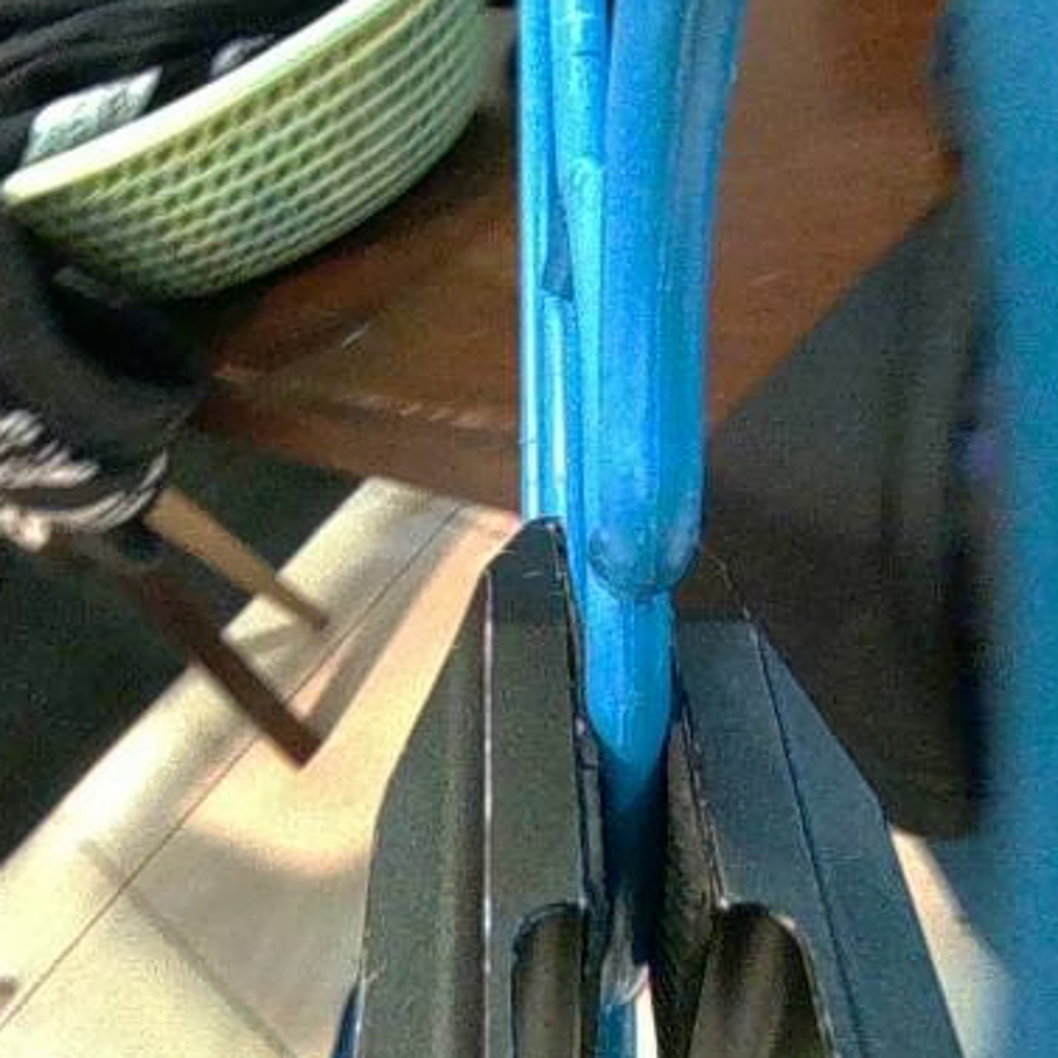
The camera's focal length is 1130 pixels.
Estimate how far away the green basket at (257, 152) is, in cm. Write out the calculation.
Physical size ≈ 17.3 cm
Opposite edges: (82, 263), (483, 10)
Size in the image = √((483 - 82)² + (263 - 10)²) = 474 px
Distance from the camera = focal length × physical size / size in the image = 1130 × 17.3 / 474 = 41.2 cm
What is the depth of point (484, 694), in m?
0.078
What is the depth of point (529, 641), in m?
0.081
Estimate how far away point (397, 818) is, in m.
0.076
